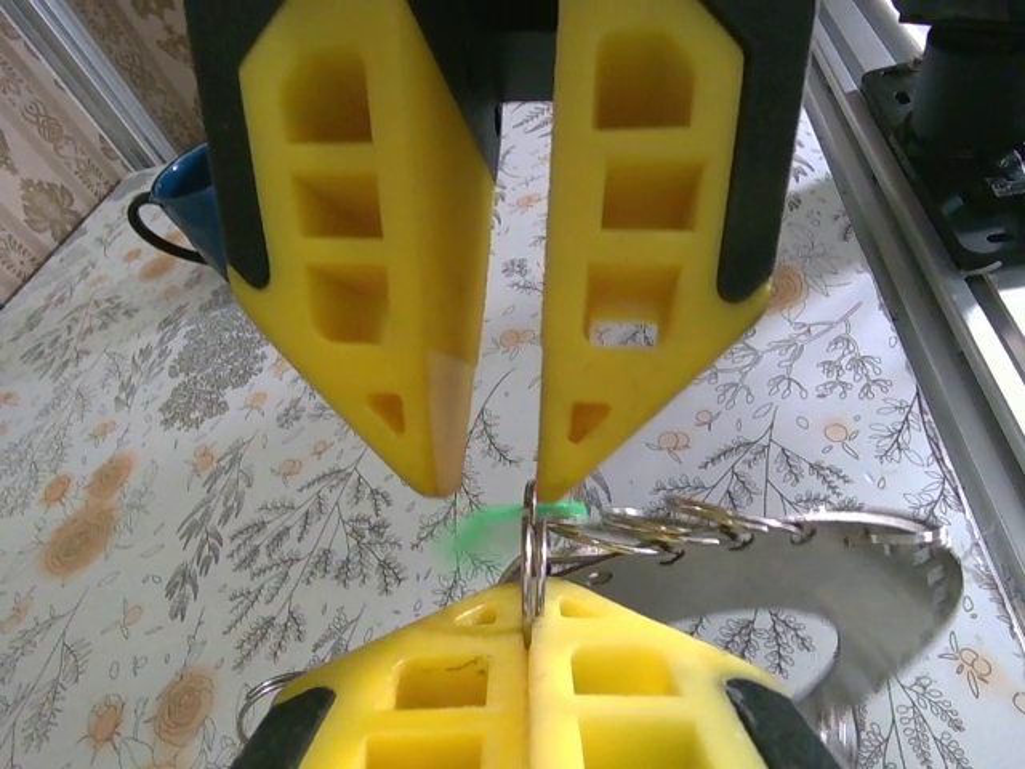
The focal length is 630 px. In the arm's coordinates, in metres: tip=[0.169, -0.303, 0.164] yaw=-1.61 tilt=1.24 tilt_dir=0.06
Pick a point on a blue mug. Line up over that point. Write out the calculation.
Blue mug: at (183, 201)
Where the gripper would land: below the picture
Error right in the picture: about -0.243 m
Error up in the picture: about 0.329 m
Picture right, in the arm's axes = (cos(yaw), sin(yaw)) = (cos(-1.61), sin(-1.61)) = (-0.039, -0.999)
Picture up, in the arm's axes = (-sin(yaw), cos(yaw)) = (0.999, -0.039)
Move = error right * picture right + error up * picture up = -0.243 * (-0.039, -0.999) + 0.329 * (0.999, -0.039) = (0.338, 0.230) m
Target = tip + move = (0.169, -0.303) + (0.338, 0.230) = (0.507, -0.073) m
Distance to move = sqrt(0.338^2 + 0.230^2) = 0.409 m
Already lined up (within 0.02 m)? 0.409 >= 0.02, so no
